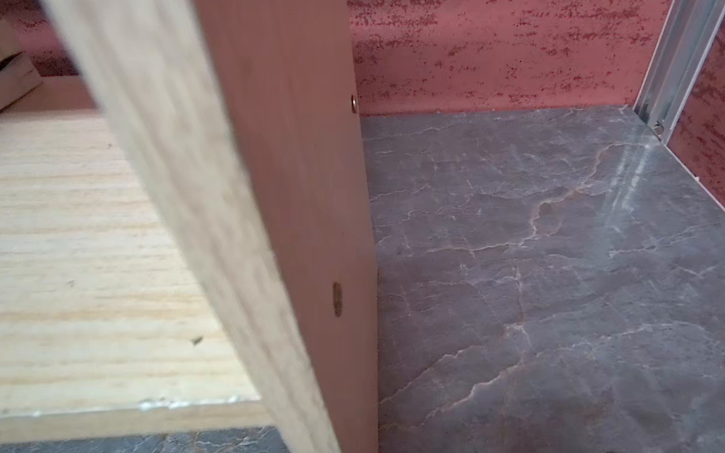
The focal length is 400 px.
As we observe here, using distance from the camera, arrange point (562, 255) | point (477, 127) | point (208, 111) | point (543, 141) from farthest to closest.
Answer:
point (477, 127)
point (543, 141)
point (562, 255)
point (208, 111)

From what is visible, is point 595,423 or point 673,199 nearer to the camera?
point 595,423

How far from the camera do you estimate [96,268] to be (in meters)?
0.11

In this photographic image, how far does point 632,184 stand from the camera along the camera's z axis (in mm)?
302

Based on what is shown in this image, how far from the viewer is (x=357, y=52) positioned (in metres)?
0.42

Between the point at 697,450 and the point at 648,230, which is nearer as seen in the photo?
the point at 697,450

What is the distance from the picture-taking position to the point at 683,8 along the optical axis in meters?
0.36

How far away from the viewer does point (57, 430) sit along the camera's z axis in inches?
3.42

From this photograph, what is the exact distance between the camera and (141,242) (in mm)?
115

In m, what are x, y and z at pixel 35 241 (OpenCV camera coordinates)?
(-0.087, 0.005, 0.119)

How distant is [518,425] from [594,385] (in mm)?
48

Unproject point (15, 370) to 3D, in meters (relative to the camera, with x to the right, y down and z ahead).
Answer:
(-0.072, 0.029, 0.091)

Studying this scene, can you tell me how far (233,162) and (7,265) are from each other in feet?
0.33

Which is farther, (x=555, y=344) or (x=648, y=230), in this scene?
(x=648, y=230)

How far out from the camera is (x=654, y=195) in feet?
0.96

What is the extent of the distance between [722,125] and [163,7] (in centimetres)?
47.7

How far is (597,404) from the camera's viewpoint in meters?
0.18

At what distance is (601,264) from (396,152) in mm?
192

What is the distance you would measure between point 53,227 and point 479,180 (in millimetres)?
276

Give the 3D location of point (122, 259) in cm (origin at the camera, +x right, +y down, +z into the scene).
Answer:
(-6.1, 0.9, 11.1)

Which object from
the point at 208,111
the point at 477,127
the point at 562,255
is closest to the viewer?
the point at 208,111

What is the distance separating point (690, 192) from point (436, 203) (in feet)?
0.66

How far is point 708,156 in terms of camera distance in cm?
36.4
